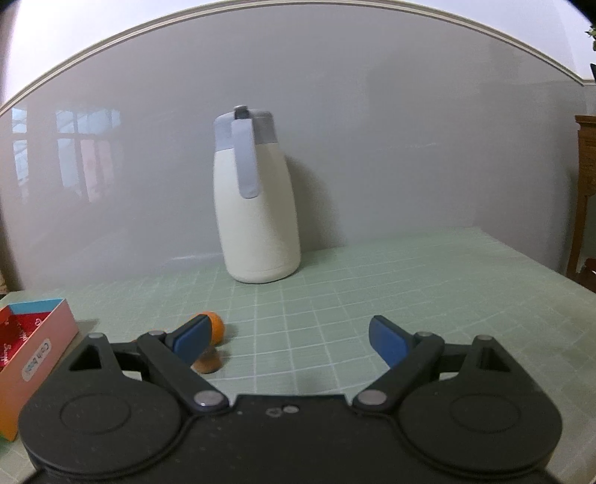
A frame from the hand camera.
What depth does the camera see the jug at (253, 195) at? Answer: Measured from the camera, the jug at (253, 195) is 33.1 centimetres away.
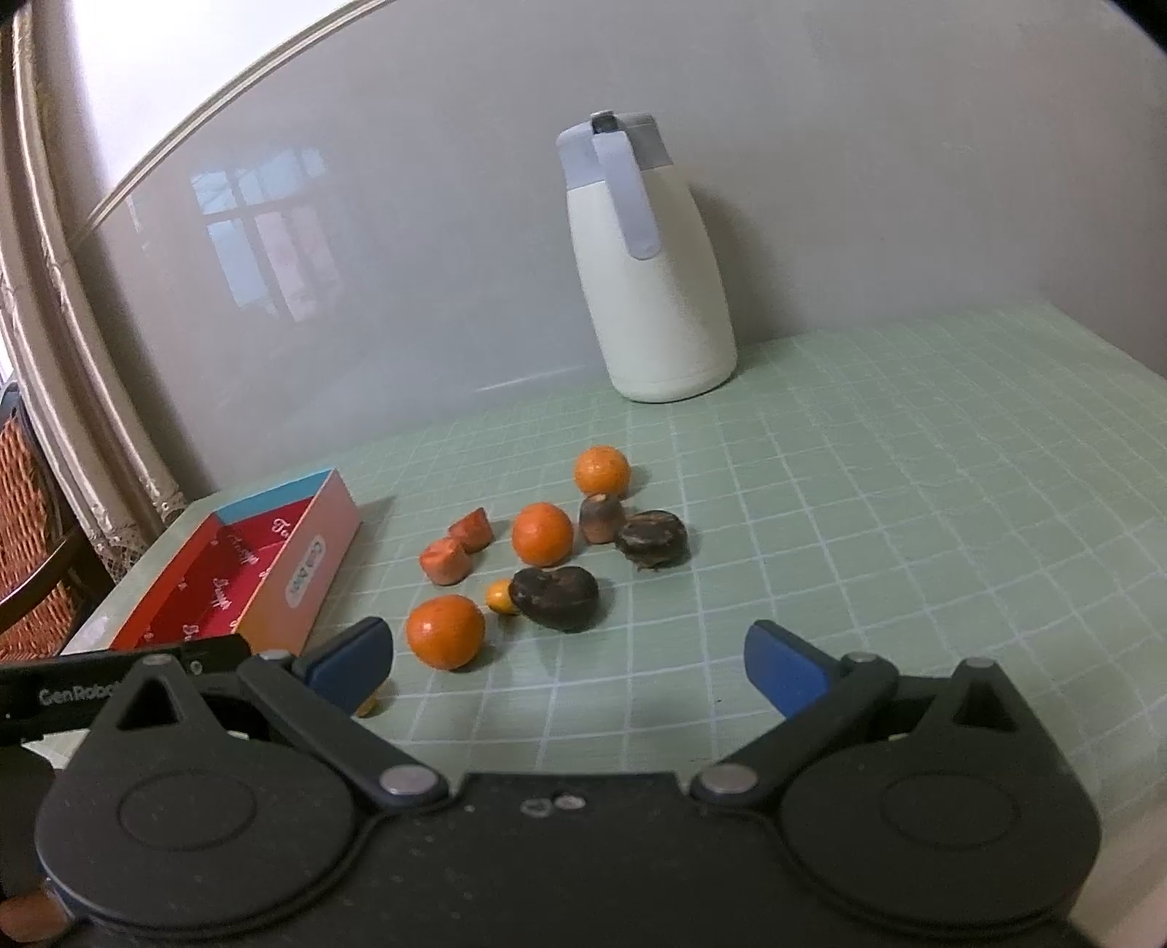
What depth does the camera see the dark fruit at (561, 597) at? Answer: Measured from the camera, the dark fruit at (561, 597) is 26.7 centimetres away.
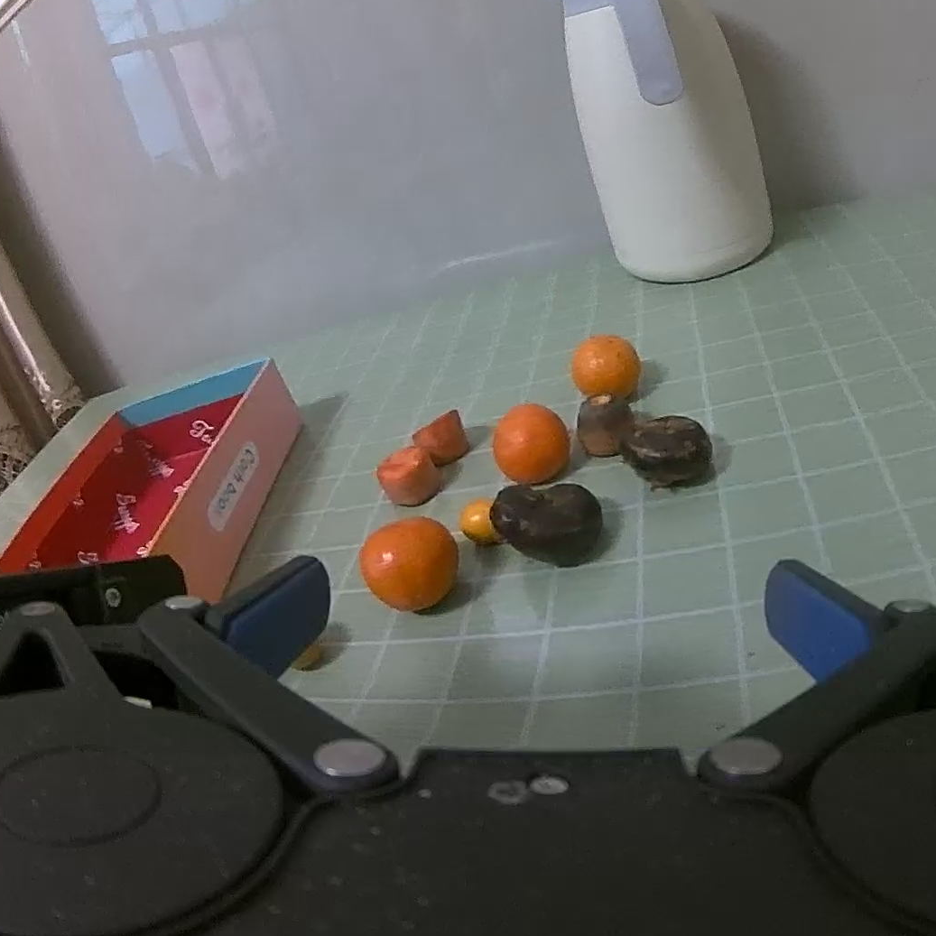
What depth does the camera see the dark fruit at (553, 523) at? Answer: Measured from the camera, the dark fruit at (553, 523) is 26.5 centimetres away.
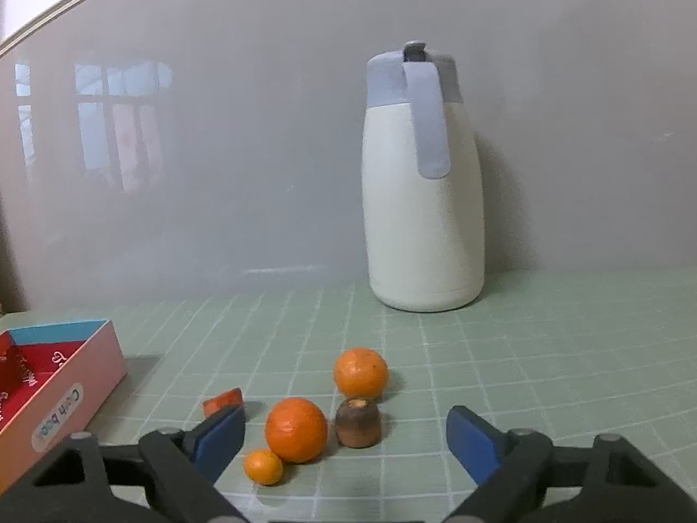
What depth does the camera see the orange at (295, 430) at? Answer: Measured from the camera, the orange at (295, 430) is 22.0 centimetres away.
